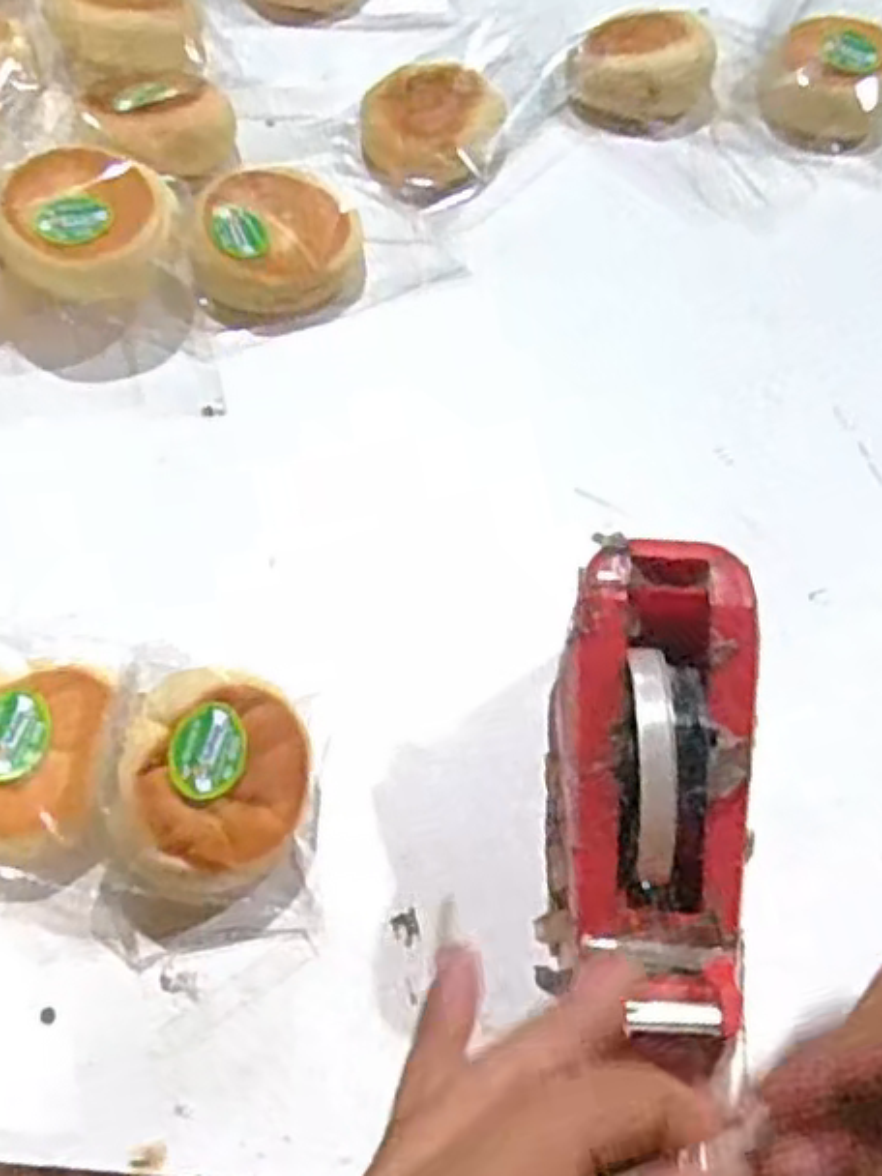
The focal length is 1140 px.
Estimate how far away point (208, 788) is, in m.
0.451
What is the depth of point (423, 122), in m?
0.659
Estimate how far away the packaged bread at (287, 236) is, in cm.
63.5
